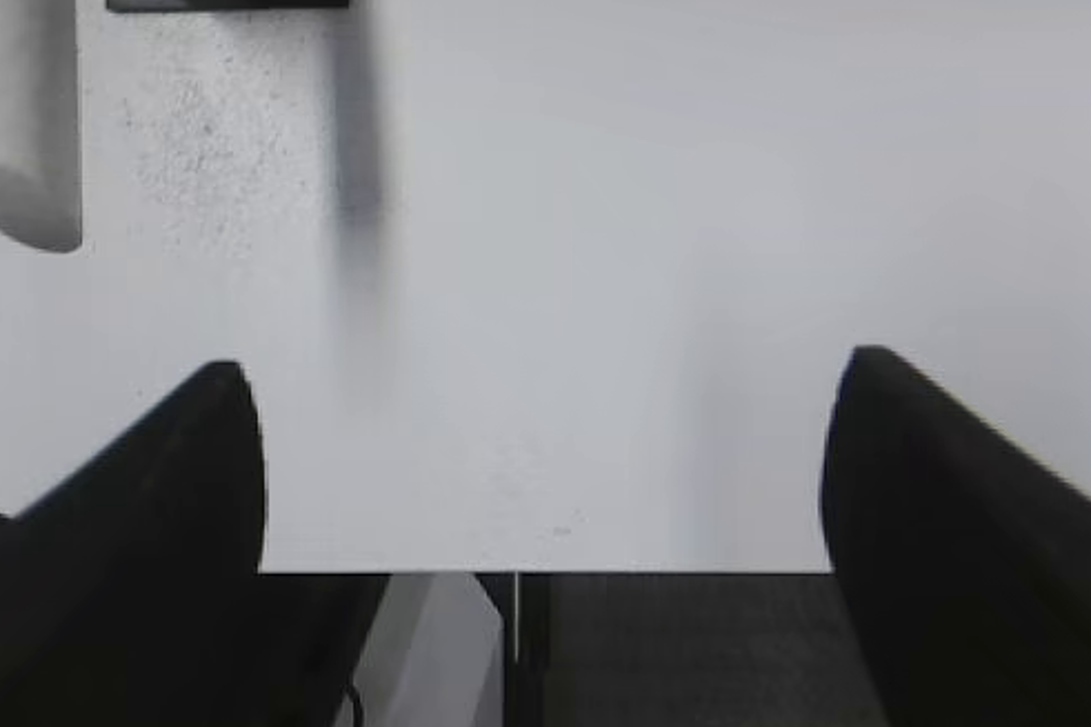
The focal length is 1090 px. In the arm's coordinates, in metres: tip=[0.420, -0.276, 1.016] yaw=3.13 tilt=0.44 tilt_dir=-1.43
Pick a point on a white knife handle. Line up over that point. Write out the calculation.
White knife handle: at (12, 14)
Going straight down, the gripper lands at: (584, 297)
Error right in the image ~ -0.108 m
Error up in the image ~ 0.065 m
Image right, in the arm's axes = (cos(yaw), sin(yaw)) = (cos(3.13), sin(3.13)) = (-1.000, 0.012)
Image up, in the arm's axes = (-sin(yaw), cos(yaw)) = (-0.012, -1.000)
Move = error right * image right + error up * image up = -0.108 * (-1.000, 0.012) + 0.065 * (-0.012, -1.000) = (0.107, -0.066) m
Target = tip + move = (0.420, -0.276) + (0.107, -0.066) = (0.527, -0.342) m
Length of the move = sqrt(0.107**2 + (-0.066)**2) = 0.126 m
Lined up to begin with (within 0.02 m)? 0.126 >= 0.02, so no
